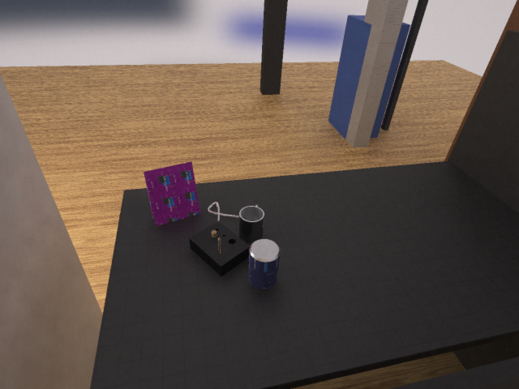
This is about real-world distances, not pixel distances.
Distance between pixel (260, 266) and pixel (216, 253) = 14.6 cm
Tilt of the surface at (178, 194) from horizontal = 74 deg
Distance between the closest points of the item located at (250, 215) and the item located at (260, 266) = 9.1 cm
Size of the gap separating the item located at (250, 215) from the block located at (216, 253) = 2.5 cm
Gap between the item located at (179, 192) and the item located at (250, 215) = 14.9 cm
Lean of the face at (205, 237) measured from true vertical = 90 deg
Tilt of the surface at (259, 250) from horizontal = 0 deg
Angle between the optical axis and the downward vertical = 53 deg
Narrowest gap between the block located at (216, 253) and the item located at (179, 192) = 10.2 cm
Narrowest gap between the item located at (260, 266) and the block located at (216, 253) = 3.9 cm
